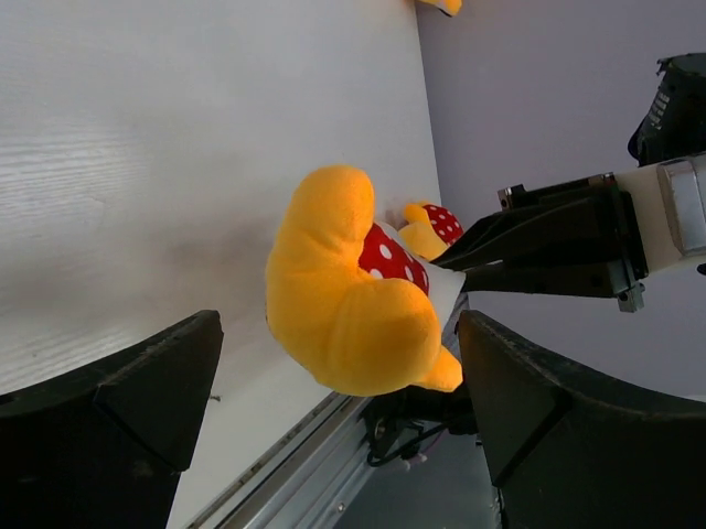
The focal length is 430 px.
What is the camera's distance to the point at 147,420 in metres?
0.097

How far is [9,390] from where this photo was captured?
0.699ft

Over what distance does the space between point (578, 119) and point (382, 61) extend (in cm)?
31.5

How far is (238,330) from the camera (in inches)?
13.52

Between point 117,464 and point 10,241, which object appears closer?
point 117,464

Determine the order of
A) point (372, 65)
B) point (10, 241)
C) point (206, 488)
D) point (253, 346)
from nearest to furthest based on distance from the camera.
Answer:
point (10, 241)
point (206, 488)
point (253, 346)
point (372, 65)

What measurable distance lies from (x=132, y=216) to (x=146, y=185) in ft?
0.077

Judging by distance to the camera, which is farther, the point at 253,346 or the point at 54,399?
the point at 253,346

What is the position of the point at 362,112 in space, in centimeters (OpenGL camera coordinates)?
(0.7, 19.1, -52.2)

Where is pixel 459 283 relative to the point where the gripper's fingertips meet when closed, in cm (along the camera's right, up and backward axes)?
(6.7, 0.8, -10.6)

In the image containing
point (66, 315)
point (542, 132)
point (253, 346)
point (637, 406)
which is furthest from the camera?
point (542, 132)

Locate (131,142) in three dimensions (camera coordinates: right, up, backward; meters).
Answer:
(-0.143, 0.081, -0.272)

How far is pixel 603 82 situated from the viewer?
0.619m

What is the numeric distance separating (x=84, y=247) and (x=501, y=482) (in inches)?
9.70

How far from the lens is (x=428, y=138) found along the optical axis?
2.313 ft

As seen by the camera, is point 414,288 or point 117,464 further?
point 414,288

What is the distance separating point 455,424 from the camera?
0.509 m

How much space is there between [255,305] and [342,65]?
302 mm

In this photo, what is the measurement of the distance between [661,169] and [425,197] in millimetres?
479

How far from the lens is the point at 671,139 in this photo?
9.81 inches

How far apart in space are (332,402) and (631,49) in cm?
62.2

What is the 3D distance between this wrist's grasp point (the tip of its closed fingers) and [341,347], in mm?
12

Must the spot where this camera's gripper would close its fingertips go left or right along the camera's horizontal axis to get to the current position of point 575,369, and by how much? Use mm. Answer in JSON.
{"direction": "right", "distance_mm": 52}

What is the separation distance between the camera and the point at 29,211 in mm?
223

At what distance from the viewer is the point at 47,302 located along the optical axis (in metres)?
0.229

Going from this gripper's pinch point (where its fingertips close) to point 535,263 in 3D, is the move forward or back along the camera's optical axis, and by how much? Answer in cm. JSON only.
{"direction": "forward", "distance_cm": 10.8}

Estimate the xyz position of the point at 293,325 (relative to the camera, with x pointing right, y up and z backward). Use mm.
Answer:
(-23, -20, -158)
